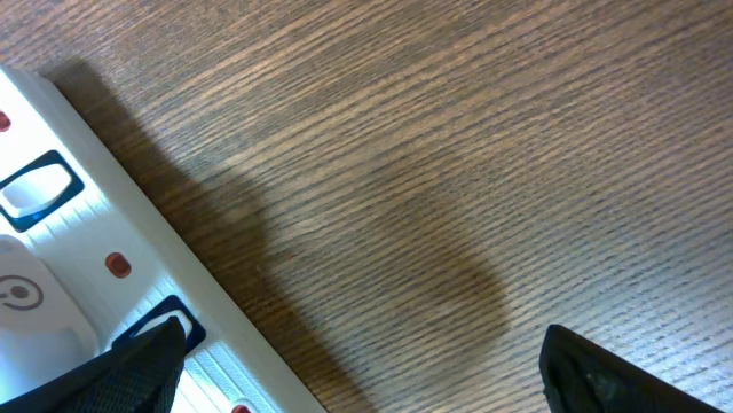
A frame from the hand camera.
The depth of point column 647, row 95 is 0.10 m.
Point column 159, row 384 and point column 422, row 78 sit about 0.11 m from each other.
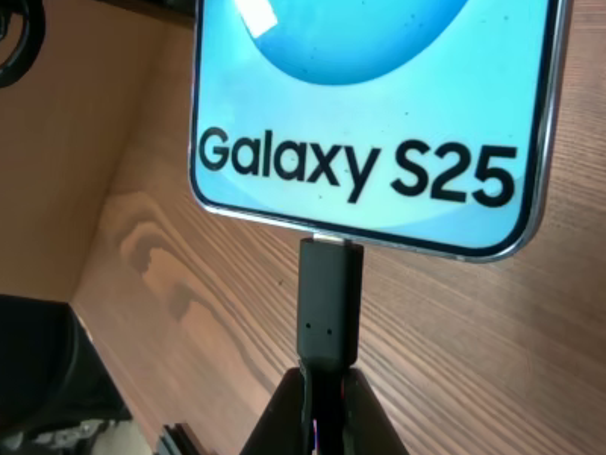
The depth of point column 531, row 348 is 0.29 m.
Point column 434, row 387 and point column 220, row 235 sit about 0.30 m from each other.
